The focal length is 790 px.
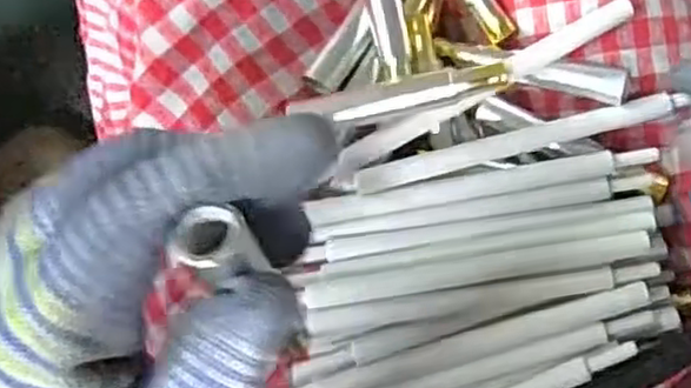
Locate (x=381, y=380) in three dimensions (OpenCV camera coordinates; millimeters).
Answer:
(16, 71, 319)

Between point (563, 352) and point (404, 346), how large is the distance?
0.062 meters

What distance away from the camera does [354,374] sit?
31.9cm

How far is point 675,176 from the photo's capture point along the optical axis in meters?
0.322

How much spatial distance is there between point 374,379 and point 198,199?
0.532 ft

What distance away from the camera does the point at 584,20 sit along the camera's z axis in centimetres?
31.5

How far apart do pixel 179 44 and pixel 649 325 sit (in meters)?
0.223

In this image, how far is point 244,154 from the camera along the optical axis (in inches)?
7.19

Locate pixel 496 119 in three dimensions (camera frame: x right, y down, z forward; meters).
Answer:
(0.066, -0.032, 0.334)

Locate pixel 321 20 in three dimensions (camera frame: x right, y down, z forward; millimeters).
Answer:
(-9, -74, 335)

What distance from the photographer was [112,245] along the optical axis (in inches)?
7.10

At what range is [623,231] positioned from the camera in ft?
1.004

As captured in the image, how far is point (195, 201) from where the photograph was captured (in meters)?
0.179

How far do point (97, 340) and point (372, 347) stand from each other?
0.147 meters

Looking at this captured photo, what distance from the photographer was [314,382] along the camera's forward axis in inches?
12.69

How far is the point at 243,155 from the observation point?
0.182 m
